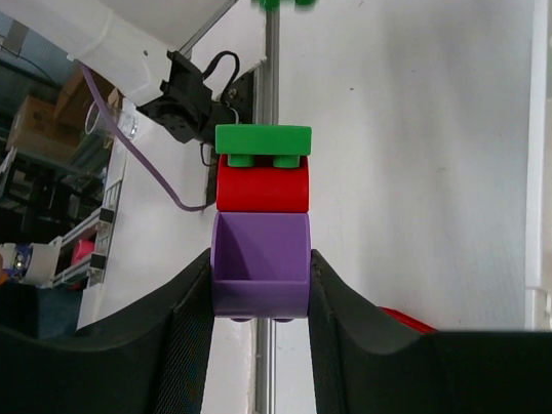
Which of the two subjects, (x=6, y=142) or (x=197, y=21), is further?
(x=6, y=142)

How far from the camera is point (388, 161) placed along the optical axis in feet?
1.253

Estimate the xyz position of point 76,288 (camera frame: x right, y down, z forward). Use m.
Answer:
(-0.512, 0.209, 1.026)

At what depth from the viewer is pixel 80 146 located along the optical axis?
4340 millimetres

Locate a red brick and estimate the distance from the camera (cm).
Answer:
[263,185], 13.8 cm

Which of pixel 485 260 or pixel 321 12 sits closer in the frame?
pixel 485 260

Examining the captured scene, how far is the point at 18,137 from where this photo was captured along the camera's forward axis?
13.400 feet

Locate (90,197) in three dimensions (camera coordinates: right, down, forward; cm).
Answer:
(-107.9, -5.6, 234.5)

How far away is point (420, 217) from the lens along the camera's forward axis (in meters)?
0.339

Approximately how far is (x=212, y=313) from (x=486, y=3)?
14.58 inches

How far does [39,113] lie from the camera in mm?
4342

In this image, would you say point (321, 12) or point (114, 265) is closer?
point (321, 12)

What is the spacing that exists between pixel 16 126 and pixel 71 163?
0.637 meters

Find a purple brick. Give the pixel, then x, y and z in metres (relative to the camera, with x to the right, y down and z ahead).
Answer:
[261, 254], at (-0.005, 0.016, 0.136)

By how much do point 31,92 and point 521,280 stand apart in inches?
208.88

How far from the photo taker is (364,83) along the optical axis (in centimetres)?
43.6

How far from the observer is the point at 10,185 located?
2.067 meters

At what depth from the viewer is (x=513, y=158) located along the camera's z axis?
0.969 ft

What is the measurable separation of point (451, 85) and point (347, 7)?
212 millimetres
